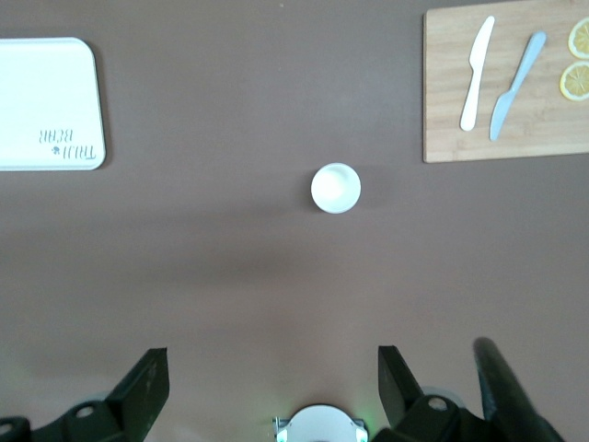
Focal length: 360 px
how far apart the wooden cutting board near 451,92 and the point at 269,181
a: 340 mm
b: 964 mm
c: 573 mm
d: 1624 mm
a
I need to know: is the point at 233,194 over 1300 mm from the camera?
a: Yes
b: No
b
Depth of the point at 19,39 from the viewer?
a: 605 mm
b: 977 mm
a
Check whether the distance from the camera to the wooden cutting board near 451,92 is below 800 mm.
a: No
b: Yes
b
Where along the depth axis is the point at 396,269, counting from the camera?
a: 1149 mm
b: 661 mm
b
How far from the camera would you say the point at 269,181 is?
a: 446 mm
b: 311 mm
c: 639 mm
c
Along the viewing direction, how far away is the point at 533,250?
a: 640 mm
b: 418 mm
a
